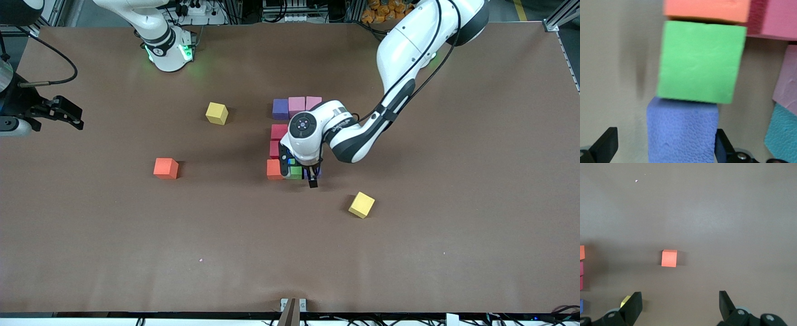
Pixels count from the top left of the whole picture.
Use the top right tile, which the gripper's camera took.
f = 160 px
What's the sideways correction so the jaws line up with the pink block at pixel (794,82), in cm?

Around 12.4cm to the right.

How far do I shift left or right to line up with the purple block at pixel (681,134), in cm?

Just about 1.5cm to the right.

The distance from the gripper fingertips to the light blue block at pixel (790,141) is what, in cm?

approx 12.2cm

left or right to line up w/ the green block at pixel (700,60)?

Pretty sure it's right.

